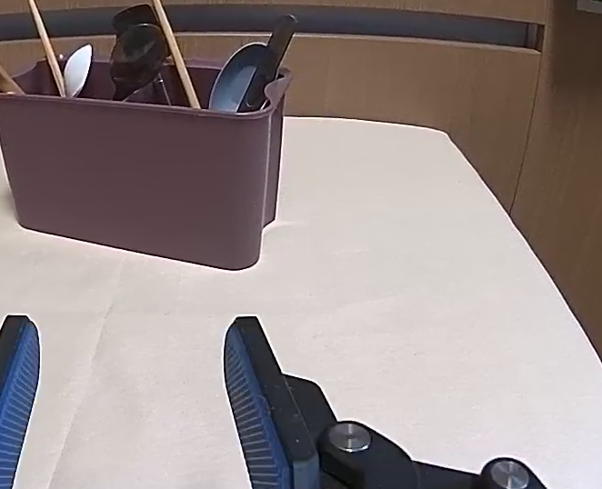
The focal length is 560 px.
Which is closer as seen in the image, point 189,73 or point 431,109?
point 189,73

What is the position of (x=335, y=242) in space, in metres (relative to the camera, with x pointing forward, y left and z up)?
(0.384, -0.023, 0.001)

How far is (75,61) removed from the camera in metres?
0.34

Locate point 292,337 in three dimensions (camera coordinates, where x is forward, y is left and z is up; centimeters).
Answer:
(30.3, 0.3, -5.0)

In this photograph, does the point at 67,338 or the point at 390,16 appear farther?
the point at 390,16

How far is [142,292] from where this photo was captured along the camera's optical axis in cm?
32.1

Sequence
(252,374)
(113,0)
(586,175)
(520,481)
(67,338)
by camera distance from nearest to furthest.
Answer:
(520,481), (252,374), (67,338), (113,0), (586,175)

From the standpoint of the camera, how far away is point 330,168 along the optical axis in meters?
0.47

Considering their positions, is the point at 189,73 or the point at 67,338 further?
the point at 189,73

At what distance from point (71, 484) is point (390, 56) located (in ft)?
1.52

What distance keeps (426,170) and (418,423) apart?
272 millimetres

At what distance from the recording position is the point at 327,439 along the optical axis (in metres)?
0.09

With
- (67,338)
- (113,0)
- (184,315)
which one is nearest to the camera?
(67,338)

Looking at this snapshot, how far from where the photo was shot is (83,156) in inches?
12.56

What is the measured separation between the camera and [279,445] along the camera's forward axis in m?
0.09

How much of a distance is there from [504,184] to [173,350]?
0.46m

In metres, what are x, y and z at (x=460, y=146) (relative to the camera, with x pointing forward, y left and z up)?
(0.584, -0.176, 0.099)

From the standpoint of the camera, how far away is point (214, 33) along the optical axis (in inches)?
19.74

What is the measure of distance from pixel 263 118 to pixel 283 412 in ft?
0.74

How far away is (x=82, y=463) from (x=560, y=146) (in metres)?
0.59

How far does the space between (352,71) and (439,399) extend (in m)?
0.35

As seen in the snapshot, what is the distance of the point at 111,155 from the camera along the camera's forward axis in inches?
12.42

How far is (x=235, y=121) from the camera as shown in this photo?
0.29 metres
